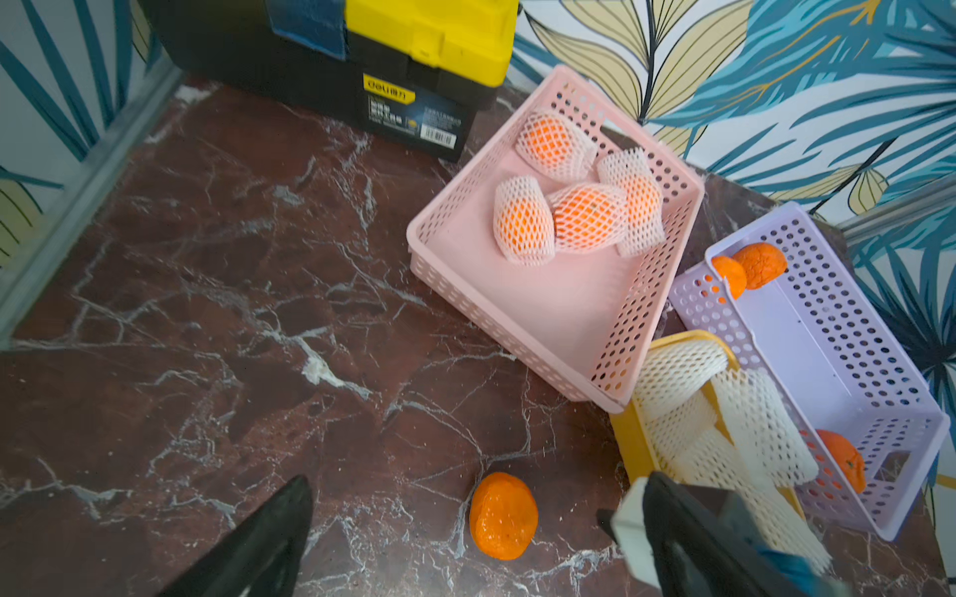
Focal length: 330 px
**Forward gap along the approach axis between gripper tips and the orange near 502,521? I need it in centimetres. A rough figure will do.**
11 centimetres

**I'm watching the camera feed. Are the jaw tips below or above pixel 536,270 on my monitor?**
Below

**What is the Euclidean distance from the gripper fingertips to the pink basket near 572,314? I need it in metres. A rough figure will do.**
0.35 metres

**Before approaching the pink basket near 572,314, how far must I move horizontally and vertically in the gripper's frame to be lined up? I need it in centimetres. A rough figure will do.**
12 centimetres right, 12 centimetres down

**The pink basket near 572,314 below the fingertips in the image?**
Nope

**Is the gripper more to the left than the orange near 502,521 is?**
Yep

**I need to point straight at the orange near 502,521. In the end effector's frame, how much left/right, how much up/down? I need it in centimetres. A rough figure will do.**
2 centimetres right, 20 centimetres down

